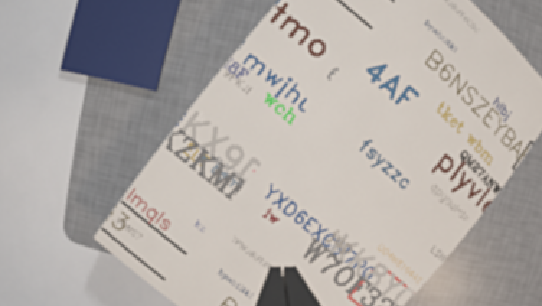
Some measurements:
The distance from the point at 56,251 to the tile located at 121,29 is 156mm.
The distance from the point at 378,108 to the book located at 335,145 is 30mm.
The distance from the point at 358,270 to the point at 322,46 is 124mm.
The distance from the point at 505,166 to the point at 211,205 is 172mm.
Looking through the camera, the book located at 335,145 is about 220mm away.
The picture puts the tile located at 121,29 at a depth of 242mm.
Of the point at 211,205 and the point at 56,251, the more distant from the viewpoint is the point at 56,251.
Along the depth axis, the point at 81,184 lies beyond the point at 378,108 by 35mm.
